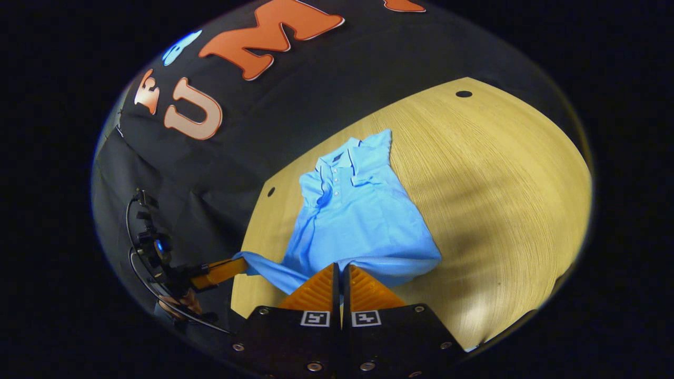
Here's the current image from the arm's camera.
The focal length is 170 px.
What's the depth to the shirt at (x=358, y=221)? Looking through the camera, the shirt at (x=358, y=221) is about 297 millimetres away.
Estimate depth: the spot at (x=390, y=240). The depth of the spot at (x=390, y=240) is 233 millimetres.
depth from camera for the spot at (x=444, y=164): From the look of it, the spot at (x=444, y=164) is 251 millimetres from the camera.
